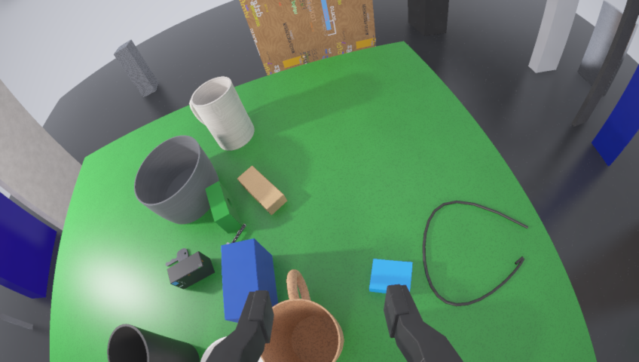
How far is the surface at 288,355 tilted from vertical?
~5 degrees.
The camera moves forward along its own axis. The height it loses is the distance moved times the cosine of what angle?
~35 degrees.
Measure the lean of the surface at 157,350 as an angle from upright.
~6 degrees.
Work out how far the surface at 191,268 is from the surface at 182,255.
~0.063 m.
